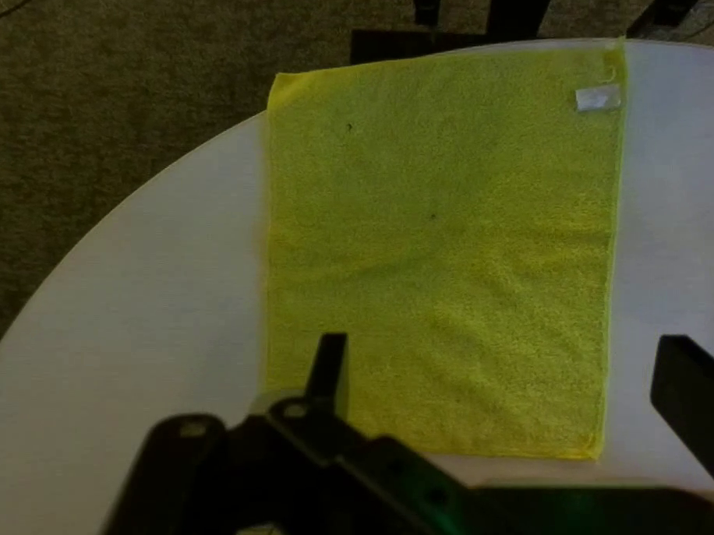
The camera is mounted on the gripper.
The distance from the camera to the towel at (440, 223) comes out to 52 centimetres.
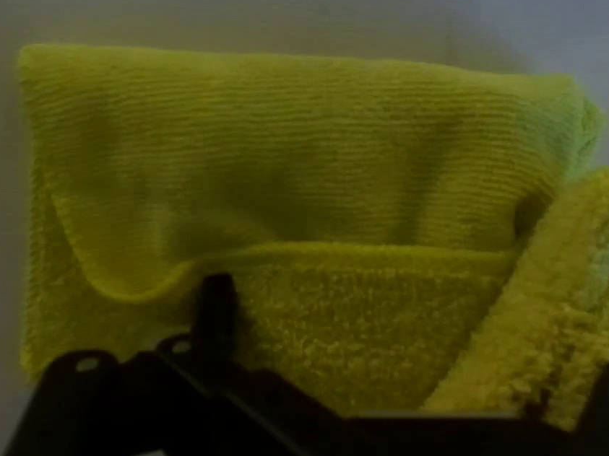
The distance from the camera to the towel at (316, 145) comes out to 13 centimetres.
